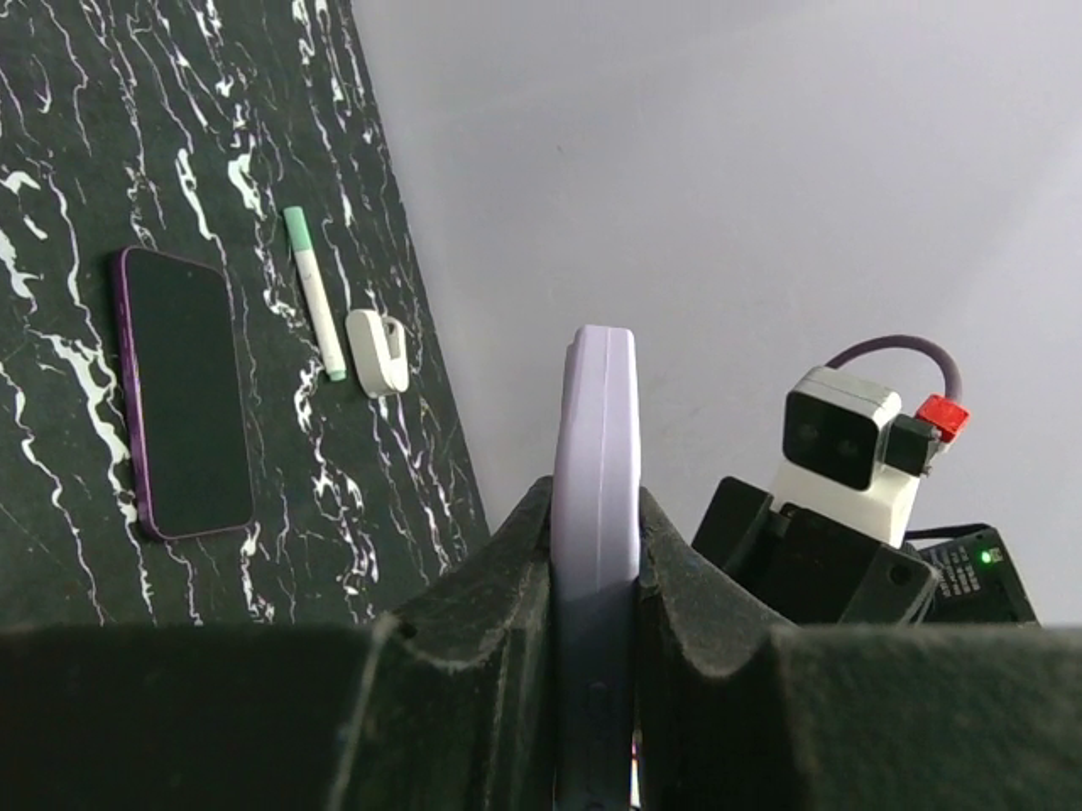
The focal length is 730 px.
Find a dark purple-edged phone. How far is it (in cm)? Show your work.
Location: (173, 299)
Endpoints: (166, 256), (199, 534)
Size in the image = sqrt((199 - 166)**2 + (534 - 256)**2) = 280 px
Actual size ~ 14.5 cm
Distance = focal length * actual size / size in the image = 730 * 14.5 / 280 = 37.8 cm
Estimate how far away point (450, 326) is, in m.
0.74
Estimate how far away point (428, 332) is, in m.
0.69
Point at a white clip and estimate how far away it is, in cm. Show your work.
Location: (377, 330)
Endpoints: (370, 310), (389, 392)
Size in the image = sqrt((389 - 370)**2 + (392 - 310)**2) = 84 px
Actual size ~ 6.4 cm
Distance = focal length * actual size / size in the image = 730 * 6.4 / 84 = 55.6 cm
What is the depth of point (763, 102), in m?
0.67
